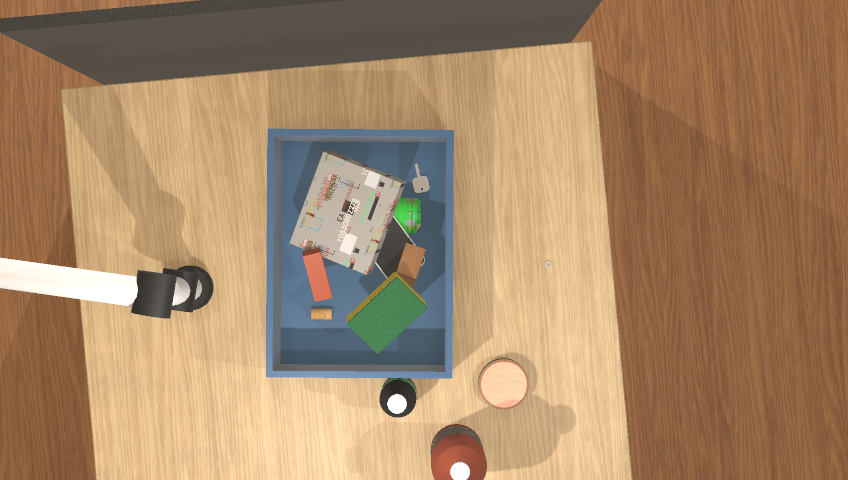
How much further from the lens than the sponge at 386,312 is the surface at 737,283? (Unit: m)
0.91 m.

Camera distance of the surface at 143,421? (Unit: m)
3.18 m.

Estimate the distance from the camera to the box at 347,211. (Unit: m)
3.04 m.

